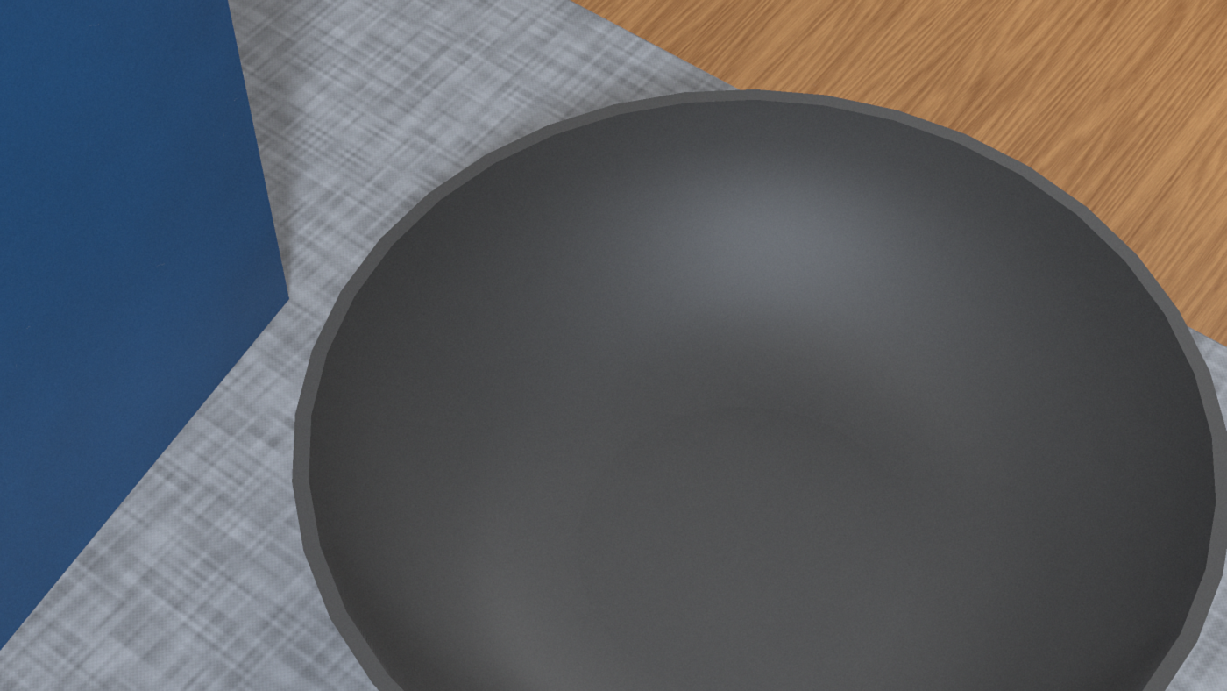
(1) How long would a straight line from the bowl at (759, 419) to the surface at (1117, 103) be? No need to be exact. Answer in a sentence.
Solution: Going straight from the bowl at (759, 419) to the surface at (1117, 103) covers 1364 millimeters.
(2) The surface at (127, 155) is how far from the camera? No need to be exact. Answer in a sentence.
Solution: From the viewpoint of this photo, the surface at (127, 155) is 378 millimeters away.
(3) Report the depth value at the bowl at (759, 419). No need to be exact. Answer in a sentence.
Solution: Seen from the camera, the bowl at (759, 419) lies at a depth of 433 millimeters.
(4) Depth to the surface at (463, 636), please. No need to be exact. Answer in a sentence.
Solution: The estimated depth of the surface at (463, 636) from the camera is 392 millimeters.
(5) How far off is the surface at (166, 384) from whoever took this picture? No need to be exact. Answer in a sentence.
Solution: The scene depth at the surface at (166, 384) is 424 millimeters.
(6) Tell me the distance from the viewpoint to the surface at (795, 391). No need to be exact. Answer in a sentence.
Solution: The surface at (795, 391) sits 437 millimeters from the camera.
